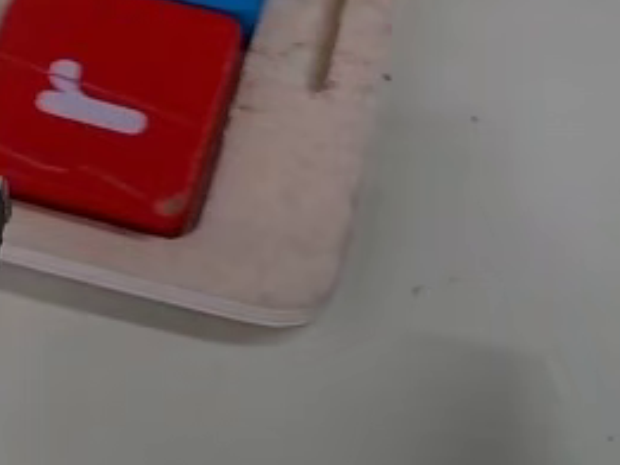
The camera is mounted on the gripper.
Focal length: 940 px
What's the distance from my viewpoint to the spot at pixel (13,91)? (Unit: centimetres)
12.3cm.

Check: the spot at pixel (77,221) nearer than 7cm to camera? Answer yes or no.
No.

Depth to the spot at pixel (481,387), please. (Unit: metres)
0.131m.

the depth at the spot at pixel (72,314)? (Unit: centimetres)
12.5cm.

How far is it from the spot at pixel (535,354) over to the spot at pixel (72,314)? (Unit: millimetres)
63mm.

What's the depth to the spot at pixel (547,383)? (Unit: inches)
5.2in.

